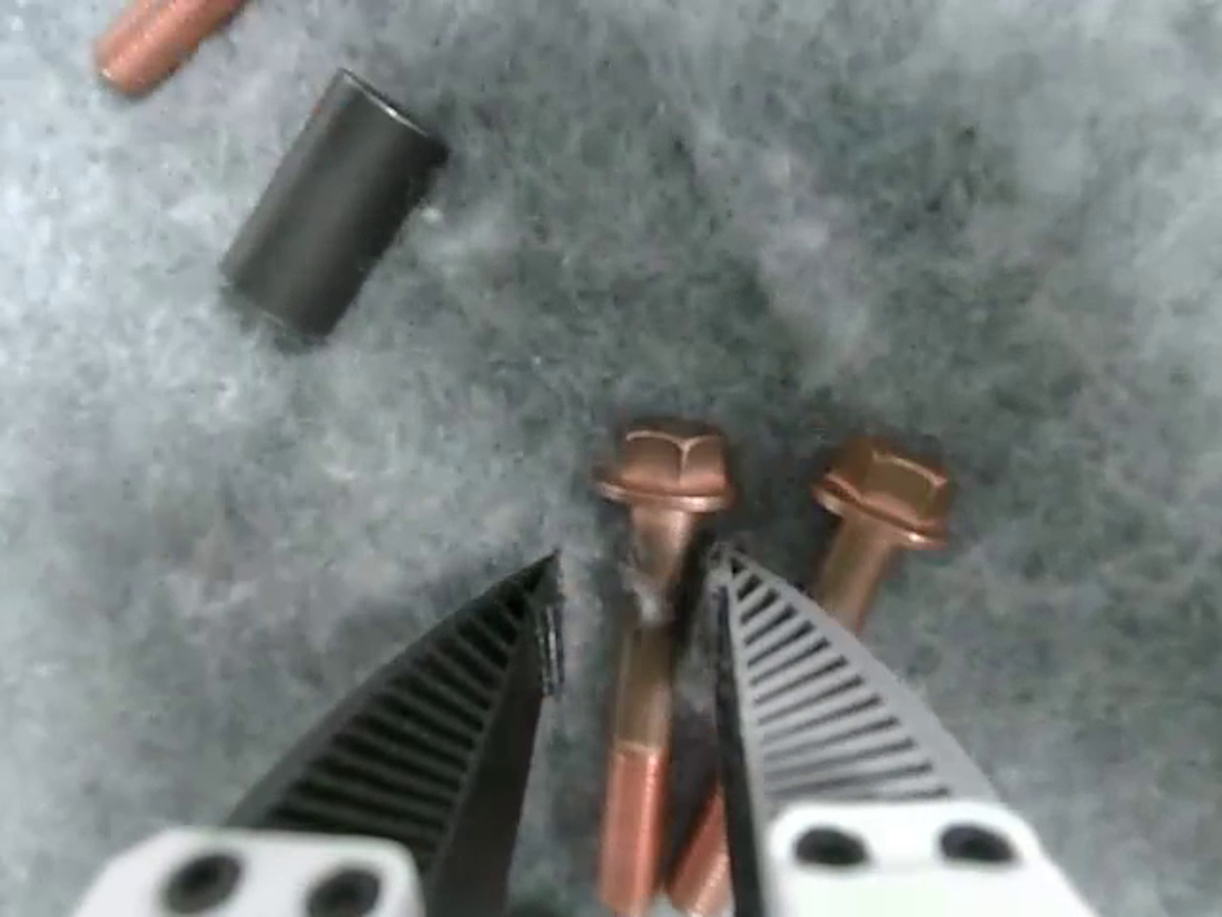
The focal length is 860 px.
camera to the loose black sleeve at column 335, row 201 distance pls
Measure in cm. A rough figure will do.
12
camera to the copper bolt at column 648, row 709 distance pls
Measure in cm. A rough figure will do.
12
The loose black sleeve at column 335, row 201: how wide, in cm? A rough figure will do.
2
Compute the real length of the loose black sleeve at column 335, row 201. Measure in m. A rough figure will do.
0.03
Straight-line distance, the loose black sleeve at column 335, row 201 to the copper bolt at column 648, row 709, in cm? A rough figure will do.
8
